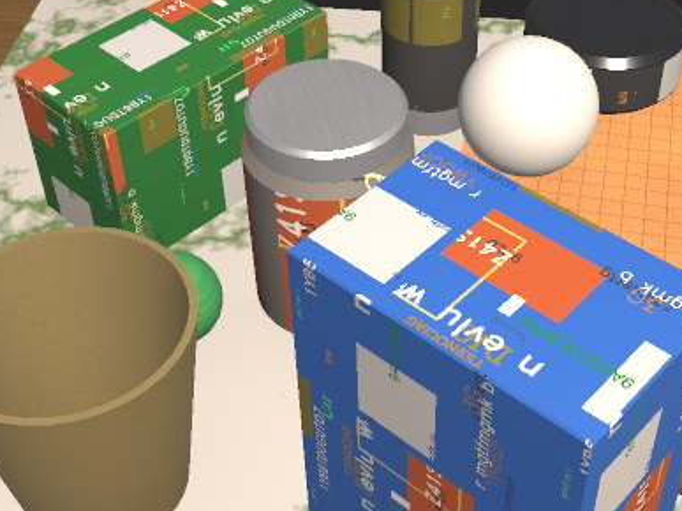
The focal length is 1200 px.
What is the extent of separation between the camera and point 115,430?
38.4 centimetres

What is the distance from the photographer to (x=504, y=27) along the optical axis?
0.678 meters

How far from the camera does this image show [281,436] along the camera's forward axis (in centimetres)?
47.6

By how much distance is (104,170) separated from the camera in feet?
1.666

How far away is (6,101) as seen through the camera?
64.1cm

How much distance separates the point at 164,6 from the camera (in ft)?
1.836

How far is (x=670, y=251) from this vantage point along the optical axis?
0.540 metres

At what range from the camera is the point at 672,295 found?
0.306m
